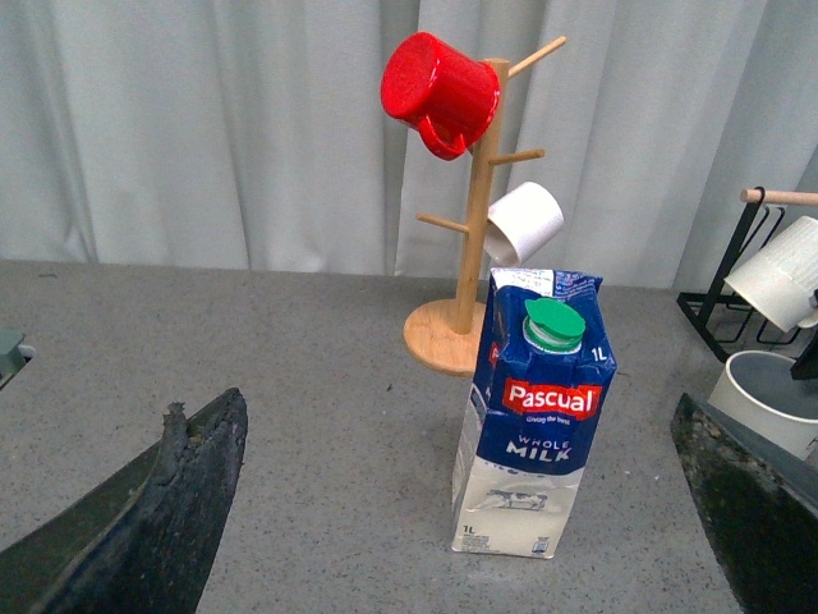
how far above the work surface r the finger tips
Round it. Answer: 11 inches.
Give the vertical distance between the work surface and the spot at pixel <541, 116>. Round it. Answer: 9 inches.
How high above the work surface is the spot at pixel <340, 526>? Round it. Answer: 0 inches.
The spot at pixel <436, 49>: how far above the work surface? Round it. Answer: 12 inches.
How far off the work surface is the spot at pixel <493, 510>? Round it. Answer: 2 inches.
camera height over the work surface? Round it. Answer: 14 inches.
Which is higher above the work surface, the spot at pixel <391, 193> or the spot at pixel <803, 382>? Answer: The spot at pixel <391, 193>.
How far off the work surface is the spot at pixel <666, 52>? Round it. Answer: 12 inches.
